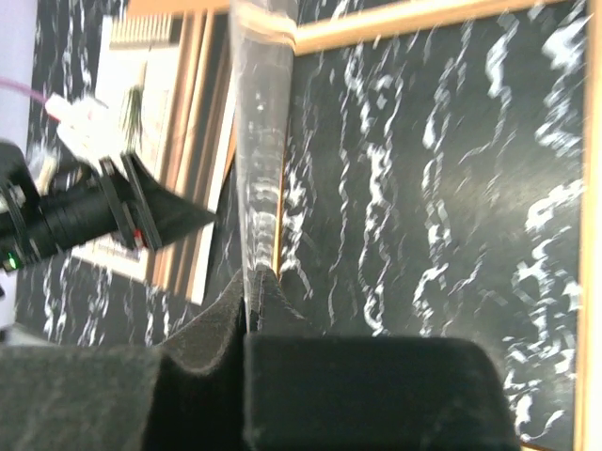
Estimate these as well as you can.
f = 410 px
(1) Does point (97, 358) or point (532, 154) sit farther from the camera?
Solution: point (532, 154)
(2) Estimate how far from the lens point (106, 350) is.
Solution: 32 mm
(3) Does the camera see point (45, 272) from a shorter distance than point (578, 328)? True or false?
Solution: false
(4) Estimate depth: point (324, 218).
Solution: 470 mm
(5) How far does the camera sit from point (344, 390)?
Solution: 31 mm
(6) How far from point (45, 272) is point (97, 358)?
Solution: 827 mm
